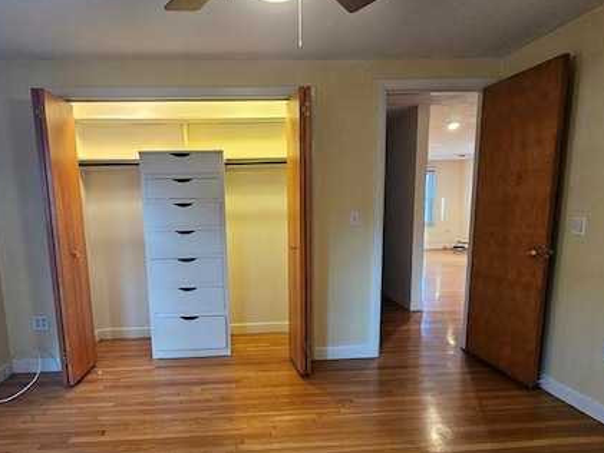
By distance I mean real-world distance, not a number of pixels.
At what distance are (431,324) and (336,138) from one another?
2211 millimetres

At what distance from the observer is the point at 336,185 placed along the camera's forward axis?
2937mm

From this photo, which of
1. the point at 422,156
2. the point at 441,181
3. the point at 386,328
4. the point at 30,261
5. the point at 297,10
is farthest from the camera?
the point at 441,181

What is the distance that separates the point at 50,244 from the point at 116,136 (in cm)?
138

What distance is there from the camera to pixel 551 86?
2462 millimetres

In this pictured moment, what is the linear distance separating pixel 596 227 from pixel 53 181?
3.19 meters

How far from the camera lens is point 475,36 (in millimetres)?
2656

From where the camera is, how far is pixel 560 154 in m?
2.48

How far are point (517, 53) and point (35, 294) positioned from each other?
381 centimetres

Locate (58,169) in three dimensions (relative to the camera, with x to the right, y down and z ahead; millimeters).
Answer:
(-1602, -367, 2382)

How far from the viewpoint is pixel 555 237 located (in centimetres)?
254

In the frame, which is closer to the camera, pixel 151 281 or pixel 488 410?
pixel 488 410

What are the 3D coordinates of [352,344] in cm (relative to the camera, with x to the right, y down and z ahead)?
(39, 96, 304)

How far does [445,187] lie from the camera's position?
10.3 m

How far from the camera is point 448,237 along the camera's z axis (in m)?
10.3

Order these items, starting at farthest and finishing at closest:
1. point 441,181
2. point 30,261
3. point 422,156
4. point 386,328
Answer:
point 441,181, point 422,156, point 386,328, point 30,261

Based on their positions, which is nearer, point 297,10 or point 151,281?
point 297,10

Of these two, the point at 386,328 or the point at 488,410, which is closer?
the point at 488,410

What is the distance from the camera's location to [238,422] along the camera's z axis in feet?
6.70

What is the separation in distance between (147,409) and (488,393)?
217 cm

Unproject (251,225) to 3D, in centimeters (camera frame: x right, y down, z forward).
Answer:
(-48, 1, 352)

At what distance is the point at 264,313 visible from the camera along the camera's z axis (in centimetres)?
359

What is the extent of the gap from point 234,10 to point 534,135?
190cm
